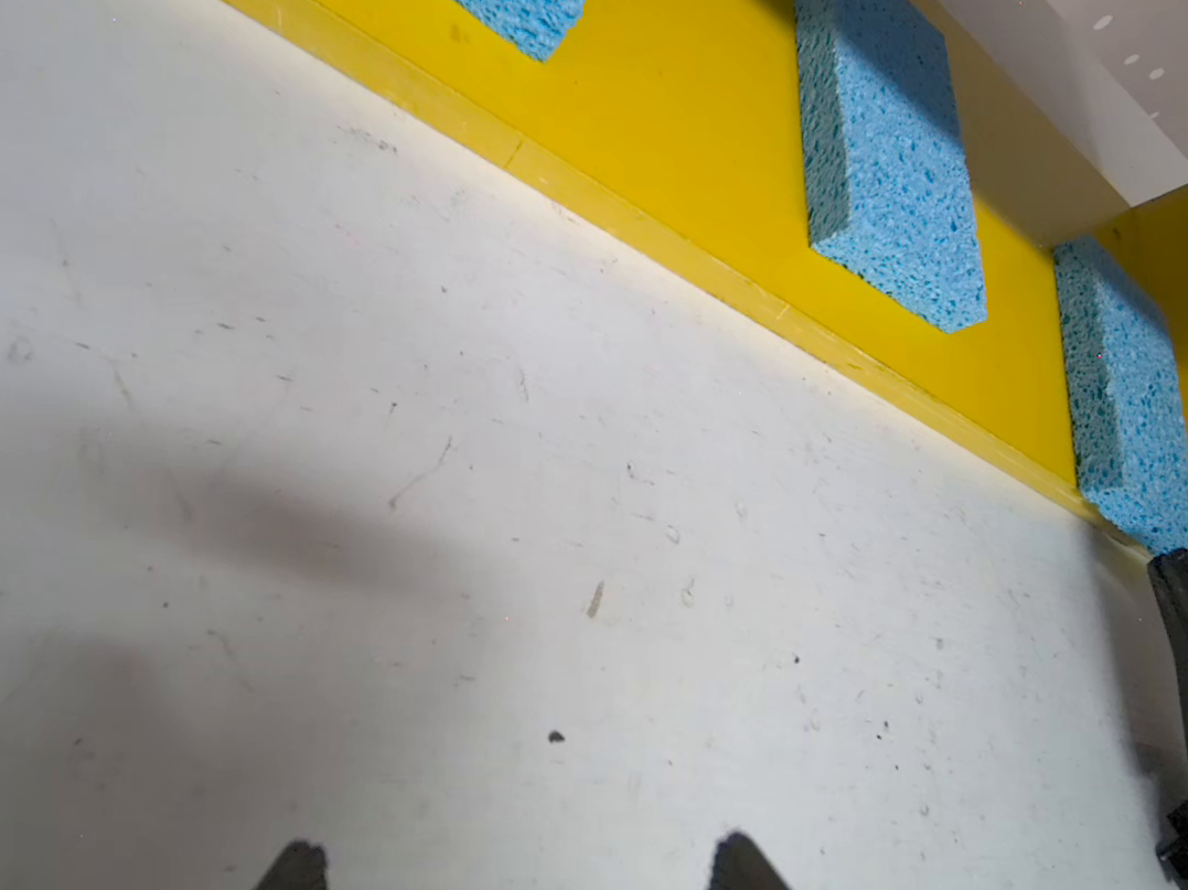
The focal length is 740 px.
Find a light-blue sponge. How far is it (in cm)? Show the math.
Pixel: (1119, 370)
Edges: (1098, 243), (1148, 548)
Span in pixels = √((1148 − 1098)² + (548 − 243)²) = 309 px
Real span ≈ 13.1 cm
Distance from the camera = focal length × real span ÷ span in pixels = 740 × 13.1 ÷ 309 = 31.4 cm
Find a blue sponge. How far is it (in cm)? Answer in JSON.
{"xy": [890, 200], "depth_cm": 23.1}
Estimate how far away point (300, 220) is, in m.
0.149
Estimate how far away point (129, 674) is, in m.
0.115
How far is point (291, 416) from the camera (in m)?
0.138
